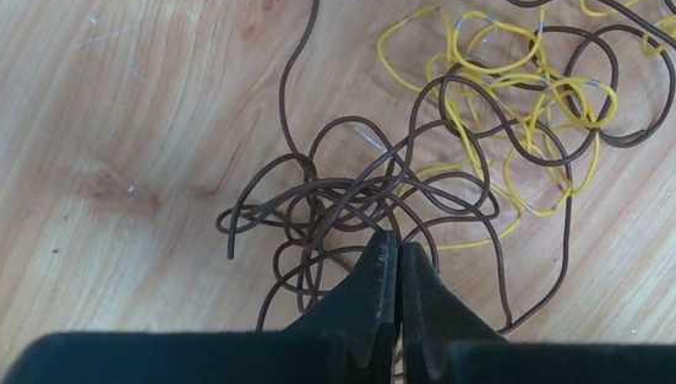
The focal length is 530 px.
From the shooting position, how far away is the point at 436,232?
0.651ft

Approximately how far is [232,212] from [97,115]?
58 millimetres

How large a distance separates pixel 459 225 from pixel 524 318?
0.05 m

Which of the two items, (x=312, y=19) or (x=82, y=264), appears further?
(x=82, y=264)

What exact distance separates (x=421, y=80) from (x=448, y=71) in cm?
1.0

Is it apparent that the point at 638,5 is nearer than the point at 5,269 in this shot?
Yes

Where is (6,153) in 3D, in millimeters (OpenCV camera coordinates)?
(-117, -14, 203)

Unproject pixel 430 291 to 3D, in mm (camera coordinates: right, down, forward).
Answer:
(18, 19, 101)

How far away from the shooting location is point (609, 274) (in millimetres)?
197

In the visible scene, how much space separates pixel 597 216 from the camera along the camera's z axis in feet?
0.63

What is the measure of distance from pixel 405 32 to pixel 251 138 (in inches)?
2.63

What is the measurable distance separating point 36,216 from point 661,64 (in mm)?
236

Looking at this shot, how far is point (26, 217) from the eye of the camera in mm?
208

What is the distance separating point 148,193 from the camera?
20.3cm

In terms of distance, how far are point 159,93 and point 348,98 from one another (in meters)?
0.07

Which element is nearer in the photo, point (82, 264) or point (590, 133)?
point (590, 133)

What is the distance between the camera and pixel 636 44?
0.584ft

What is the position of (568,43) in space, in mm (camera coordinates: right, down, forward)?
(83, -53, 180)

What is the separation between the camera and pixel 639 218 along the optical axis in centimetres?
19.2

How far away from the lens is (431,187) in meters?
0.19

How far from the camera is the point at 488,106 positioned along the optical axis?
7.37 inches
